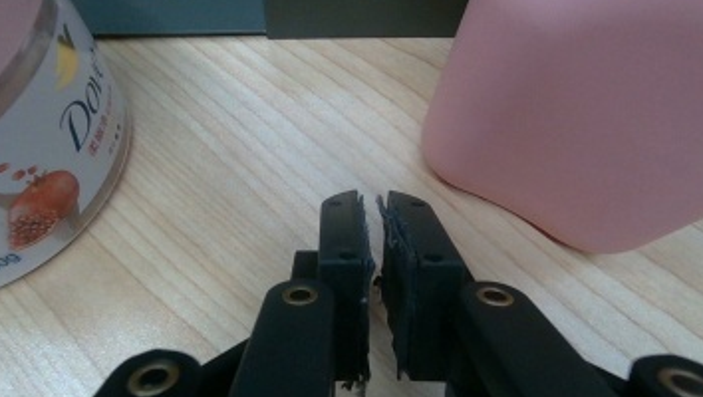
Which sits in front relative to the camera, the pink bottle at [604, 100] or pixel [106, 44]?
Answer: Should be the pink bottle at [604, 100].
Which has the larger distance to the camera, pixel [155, 94] or pixel [195, 241]?
Answer: Pixel [155, 94] is farther.
Which is farther out, pixel [473, 54] or pixel [314, 141]?
Answer: Probably pixel [314, 141].
Pixel [2, 28] — depth?
Answer: 0.074 m from the camera.
